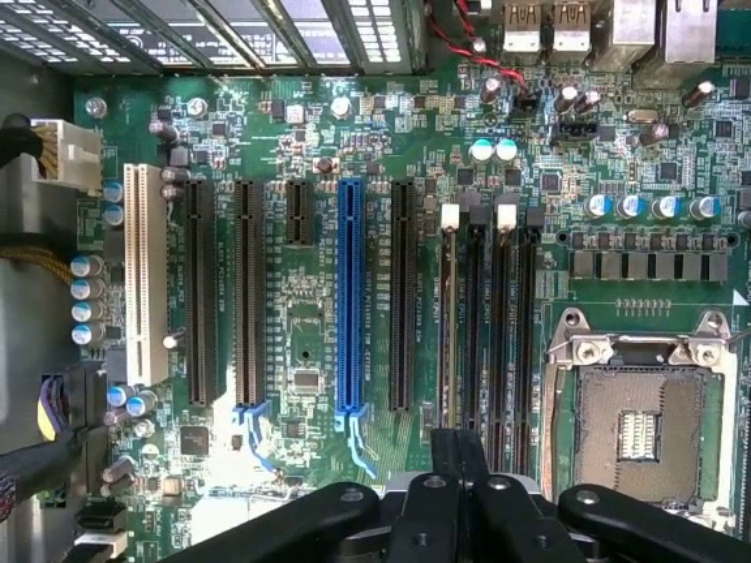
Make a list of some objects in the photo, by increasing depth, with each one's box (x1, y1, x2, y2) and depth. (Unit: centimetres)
1. silver capacitor: [682, 81, 716, 108], 18.6 cm
2. black expansion slot: [462, 206, 489, 431], 18.8 cm
3. silver capacitor: [574, 90, 601, 115], 18.8 cm
4. silver capacitor: [638, 123, 669, 147], 18.9 cm
5. silver capacitor: [554, 85, 579, 113], 18.9 cm
6. silver capacitor: [480, 77, 502, 104], 19.0 cm
7. white power connector: [31, 119, 102, 195], 19.1 cm
8. black expansion slot: [514, 207, 544, 476], 19.2 cm
9. white expansion slot: [124, 164, 169, 386], 19.4 cm
10. blue expansion slot: [336, 179, 365, 416], 19.9 cm
11. black expansion slot: [286, 180, 316, 246], 19.9 cm
12. silver capacitor: [149, 120, 179, 145], 19.9 cm
13. black expansion slot: [389, 180, 417, 411], 20.0 cm
14. black memory slot: [488, 231, 514, 472], 20.1 cm
15. black expansion slot: [184, 180, 218, 407], 20.2 cm
16. black expansion slot: [235, 181, 265, 407], 20.2 cm
17. silver capacitor: [102, 455, 136, 484], 21.1 cm

